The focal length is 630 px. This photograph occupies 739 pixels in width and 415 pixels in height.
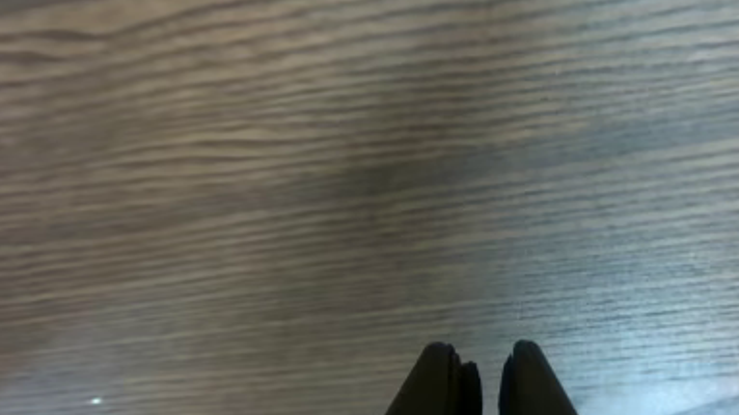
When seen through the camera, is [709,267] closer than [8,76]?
Yes

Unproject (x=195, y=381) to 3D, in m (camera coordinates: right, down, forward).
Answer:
(-0.063, 0.064, 0.250)

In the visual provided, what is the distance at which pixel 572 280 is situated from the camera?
0.656 ft

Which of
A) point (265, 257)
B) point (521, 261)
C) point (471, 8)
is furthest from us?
point (265, 257)

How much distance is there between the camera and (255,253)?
0.226m

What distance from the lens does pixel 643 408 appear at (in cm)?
20.8

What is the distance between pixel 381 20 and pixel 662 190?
0.101 meters

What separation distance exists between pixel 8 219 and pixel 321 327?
0.393ft

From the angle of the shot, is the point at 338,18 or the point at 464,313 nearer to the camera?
the point at 338,18

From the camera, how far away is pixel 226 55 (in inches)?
8.08

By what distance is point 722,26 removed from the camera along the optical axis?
163mm

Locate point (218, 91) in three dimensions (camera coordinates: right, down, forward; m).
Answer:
(-0.048, -0.038, 0.210)

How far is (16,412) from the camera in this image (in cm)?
27.7

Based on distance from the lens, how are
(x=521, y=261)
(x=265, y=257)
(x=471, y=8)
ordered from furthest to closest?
(x=265, y=257) → (x=521, y=261) → (x=471, y=8)

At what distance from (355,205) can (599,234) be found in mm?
80

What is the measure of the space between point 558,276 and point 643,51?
0.077 meters

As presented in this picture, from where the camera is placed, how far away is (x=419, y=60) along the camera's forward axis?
19.0cm

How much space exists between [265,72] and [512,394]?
0.495ft

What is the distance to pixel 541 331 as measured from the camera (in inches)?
8.21

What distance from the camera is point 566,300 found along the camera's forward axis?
0.203 metres

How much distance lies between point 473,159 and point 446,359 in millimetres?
117

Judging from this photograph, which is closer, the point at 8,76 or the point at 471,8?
the point at 471,8

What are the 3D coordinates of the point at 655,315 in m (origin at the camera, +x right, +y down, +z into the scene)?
(0.093, 0.036, 0.197)
